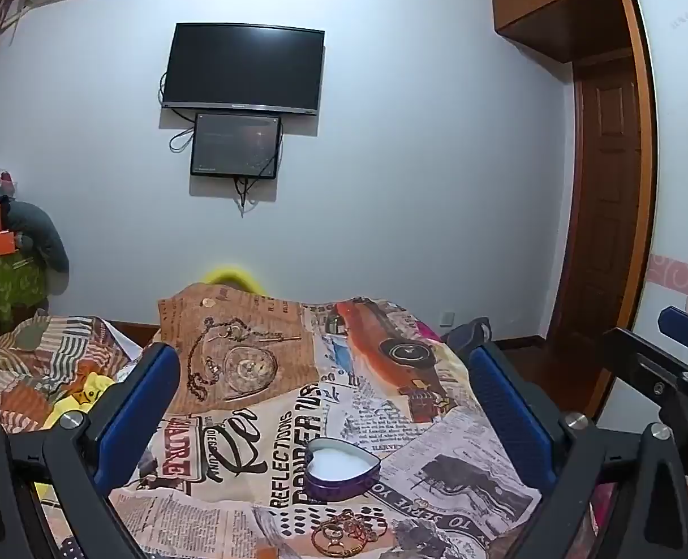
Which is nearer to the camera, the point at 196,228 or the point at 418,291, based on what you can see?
the point at 196,228

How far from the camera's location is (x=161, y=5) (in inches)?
45.63

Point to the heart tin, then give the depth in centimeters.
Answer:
(342,469), 40.2 centimeters

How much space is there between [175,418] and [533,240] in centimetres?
219.2

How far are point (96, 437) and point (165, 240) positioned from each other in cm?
166.3

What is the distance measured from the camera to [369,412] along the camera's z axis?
0.57 meters

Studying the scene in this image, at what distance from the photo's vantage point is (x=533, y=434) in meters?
0.07

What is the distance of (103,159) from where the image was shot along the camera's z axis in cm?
131.4

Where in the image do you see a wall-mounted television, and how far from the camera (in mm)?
(242, 70), 1315 mm

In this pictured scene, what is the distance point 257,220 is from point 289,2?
45.24 inches

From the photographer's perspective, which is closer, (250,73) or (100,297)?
(250,73)

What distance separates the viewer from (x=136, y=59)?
1219mm

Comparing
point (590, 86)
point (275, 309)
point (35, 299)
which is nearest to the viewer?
point (275, 309)

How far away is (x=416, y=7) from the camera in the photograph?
146.5 cm

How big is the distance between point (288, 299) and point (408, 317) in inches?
31.74

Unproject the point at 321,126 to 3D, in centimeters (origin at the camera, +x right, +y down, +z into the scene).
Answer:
(-10.5, -72.7, 154.4)

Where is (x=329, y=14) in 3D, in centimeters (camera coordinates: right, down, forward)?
(-5.5, -133.1, 138.6)

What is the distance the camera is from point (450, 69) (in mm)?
1607

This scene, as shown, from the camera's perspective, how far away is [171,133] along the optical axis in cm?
138.0
